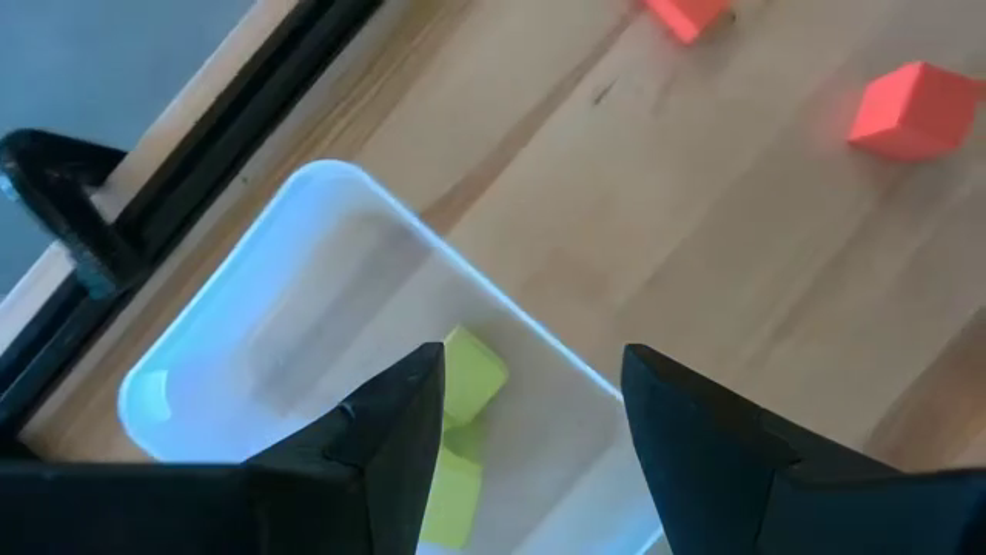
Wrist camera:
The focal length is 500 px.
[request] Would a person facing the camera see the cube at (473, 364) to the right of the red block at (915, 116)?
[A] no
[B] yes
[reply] [B]
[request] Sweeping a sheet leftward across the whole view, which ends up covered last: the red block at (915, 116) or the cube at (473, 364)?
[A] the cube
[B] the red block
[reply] [A]
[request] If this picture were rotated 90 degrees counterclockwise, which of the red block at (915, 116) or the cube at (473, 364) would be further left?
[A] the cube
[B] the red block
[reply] [B]
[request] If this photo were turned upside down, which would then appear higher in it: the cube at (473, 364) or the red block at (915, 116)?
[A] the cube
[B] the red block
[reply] [A]
